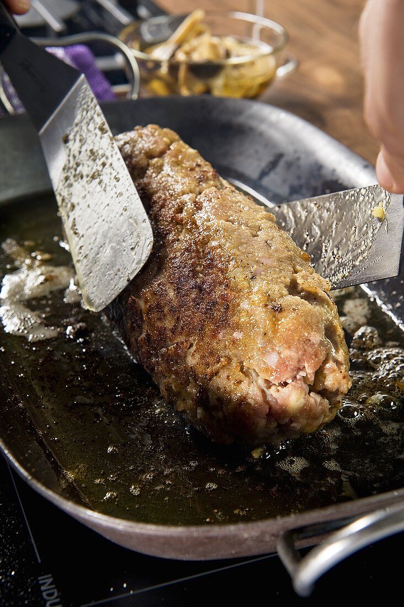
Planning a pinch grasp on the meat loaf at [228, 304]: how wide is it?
3.7in
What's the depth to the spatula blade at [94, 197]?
19.6in
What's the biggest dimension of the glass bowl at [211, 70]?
4.8in
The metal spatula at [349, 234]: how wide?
2.8in
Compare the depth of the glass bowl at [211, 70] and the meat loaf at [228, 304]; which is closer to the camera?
The meat loaf
